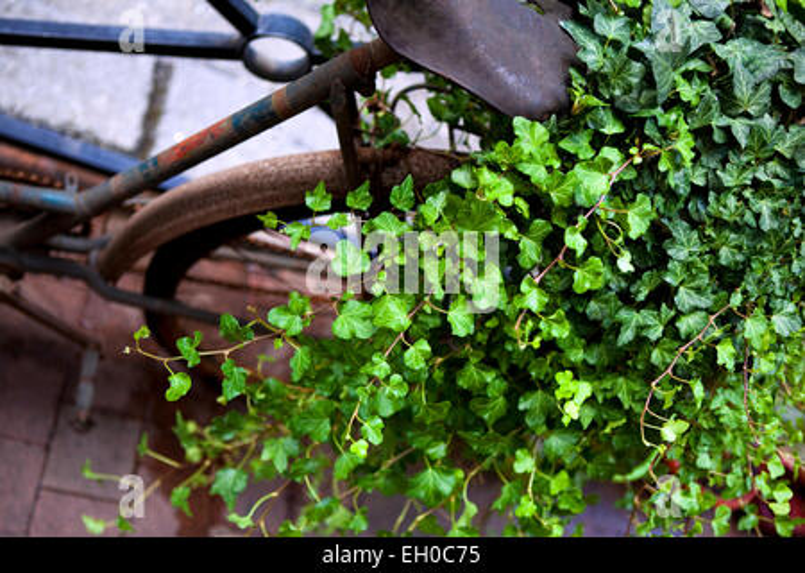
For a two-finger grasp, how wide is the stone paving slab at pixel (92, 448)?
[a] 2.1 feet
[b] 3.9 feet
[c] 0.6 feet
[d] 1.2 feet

[c] 0.6 feet

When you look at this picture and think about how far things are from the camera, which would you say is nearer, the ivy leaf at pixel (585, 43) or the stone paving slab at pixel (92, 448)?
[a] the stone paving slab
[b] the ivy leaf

[b] the ivy leaf

